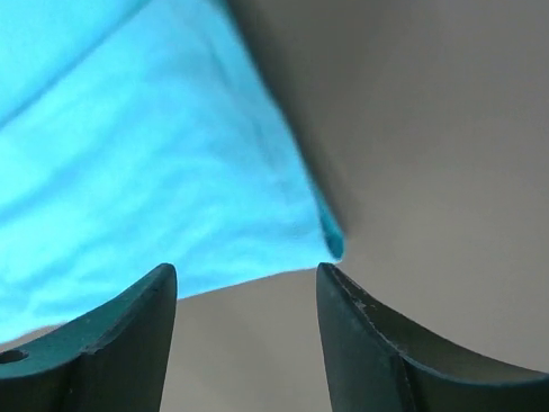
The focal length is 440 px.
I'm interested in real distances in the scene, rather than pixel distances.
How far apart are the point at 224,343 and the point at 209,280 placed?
0.179 feet

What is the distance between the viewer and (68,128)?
19.2 centimetres

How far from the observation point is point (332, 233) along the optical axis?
0.633ft

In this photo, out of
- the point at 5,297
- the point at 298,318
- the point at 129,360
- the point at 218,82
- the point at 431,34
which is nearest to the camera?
the point at 129,360

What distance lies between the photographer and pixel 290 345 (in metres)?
0.245

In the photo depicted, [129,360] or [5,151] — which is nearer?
[129,360]

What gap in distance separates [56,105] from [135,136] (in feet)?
0.124

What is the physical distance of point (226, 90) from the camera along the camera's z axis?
16.5 cm

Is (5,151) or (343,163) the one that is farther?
(5,151)

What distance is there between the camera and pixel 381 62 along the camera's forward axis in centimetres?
15.1

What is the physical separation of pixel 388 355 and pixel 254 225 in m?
0.126

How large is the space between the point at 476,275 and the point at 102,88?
0.175 meters

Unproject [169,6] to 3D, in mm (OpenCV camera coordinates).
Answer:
(-37, -70, 154)

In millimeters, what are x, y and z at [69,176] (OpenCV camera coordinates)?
(-99, -14, 208)

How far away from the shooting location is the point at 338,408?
11.4 centimetres

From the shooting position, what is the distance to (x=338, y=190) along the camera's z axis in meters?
0.183

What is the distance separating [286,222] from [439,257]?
0.067 m

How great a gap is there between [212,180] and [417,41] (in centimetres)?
9.6

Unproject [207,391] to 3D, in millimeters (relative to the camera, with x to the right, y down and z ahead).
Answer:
(-45, 125, 293)

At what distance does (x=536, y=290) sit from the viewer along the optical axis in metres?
0.189

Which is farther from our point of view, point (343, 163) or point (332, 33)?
point (343, 163)

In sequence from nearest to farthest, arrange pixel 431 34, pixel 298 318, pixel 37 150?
pixel 431 34 → pixel 37 150 → pixel 298 318

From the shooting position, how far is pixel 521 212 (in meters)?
0.171
